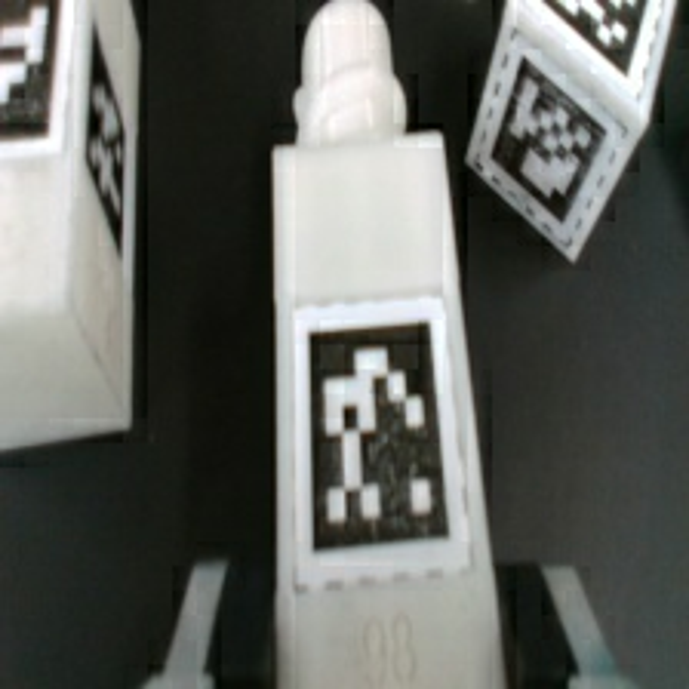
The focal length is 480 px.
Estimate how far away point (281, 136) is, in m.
0.126
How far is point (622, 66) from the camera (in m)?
0.105
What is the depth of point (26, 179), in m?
0.079
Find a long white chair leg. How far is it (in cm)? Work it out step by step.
Position in the image: (370, 278)
Endpoints: (278, 349), (465, 342)
Apparent span = √((465 - 278)² + (349 - 342)²) = 187 px
Actual span ≈ 3.0 cm
Distance from the camera = focal length × actual span / apparent span = 480 × 3.0 / 187 = 7.7 cm
